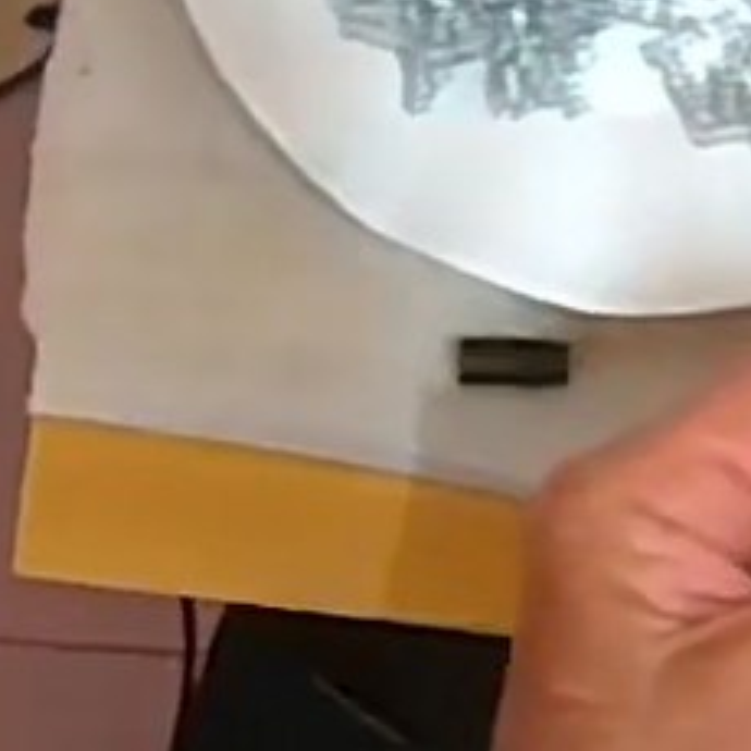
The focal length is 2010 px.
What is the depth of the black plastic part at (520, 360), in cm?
37.9
